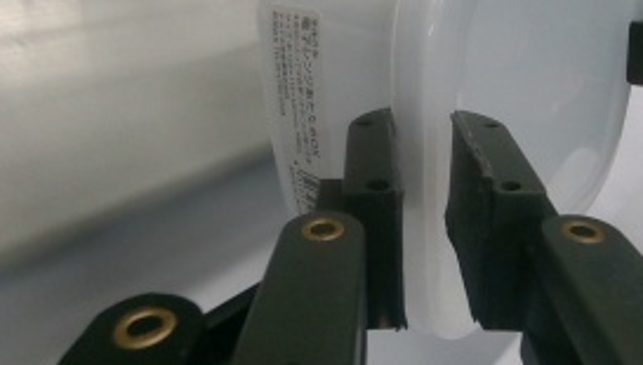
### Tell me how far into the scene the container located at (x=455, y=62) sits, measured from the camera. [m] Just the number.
0.112

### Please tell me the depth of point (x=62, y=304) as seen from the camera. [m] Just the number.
0.189

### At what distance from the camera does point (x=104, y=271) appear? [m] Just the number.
0.199

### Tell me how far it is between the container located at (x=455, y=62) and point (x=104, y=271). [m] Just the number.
0.152

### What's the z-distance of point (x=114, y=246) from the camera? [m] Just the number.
0.207

